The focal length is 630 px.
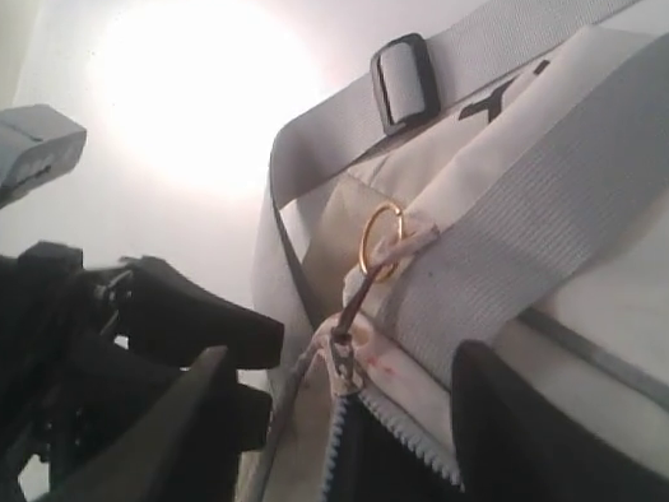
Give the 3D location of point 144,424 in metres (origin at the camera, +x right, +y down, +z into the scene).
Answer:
(-0.027, 0.025, 0.091)

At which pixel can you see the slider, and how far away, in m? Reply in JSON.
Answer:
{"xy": [344, 365], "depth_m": 0.201}

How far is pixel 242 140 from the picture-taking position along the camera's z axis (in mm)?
410

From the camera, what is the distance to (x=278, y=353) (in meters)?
0.270

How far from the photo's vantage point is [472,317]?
19.2 cm

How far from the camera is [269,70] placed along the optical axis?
401mm

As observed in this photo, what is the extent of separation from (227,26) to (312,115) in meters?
0.152

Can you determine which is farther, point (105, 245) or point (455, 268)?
point (105, 245)

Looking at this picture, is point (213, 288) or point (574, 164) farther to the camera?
point (213, 288)

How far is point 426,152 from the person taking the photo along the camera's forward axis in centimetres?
27.5

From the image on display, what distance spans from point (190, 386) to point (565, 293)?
0.136 m

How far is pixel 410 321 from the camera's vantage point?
0.198m

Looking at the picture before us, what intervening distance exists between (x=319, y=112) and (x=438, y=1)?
0.083 metres

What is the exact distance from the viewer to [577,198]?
191 mm

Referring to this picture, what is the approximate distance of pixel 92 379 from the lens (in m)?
0.186

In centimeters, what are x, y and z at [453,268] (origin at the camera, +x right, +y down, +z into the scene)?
(3.7, 0.5, 19.6)

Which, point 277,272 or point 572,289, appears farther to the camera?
point 277,272

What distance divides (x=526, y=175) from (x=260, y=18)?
11.09 inches
